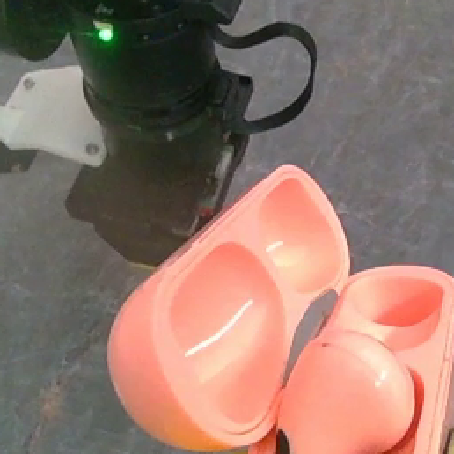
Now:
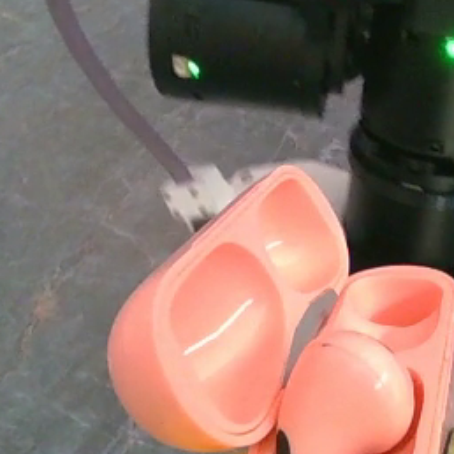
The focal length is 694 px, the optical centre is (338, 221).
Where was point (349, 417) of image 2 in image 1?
moved
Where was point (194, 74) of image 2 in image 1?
moved
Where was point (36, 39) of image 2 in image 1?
hidden
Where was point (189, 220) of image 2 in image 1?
hidden
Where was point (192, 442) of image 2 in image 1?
on the gripper
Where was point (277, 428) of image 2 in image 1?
on the gripper
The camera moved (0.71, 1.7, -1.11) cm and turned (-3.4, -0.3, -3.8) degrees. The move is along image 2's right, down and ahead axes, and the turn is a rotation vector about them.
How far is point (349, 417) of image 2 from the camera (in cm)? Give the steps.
Match in image 1: it moved, so can't triangulate
Depth by eye ≈ 7.3 cm
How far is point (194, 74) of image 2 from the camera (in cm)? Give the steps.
Match in image 1: it moved, so can't triangulate
Depth by eye ≈ 23.1 cm
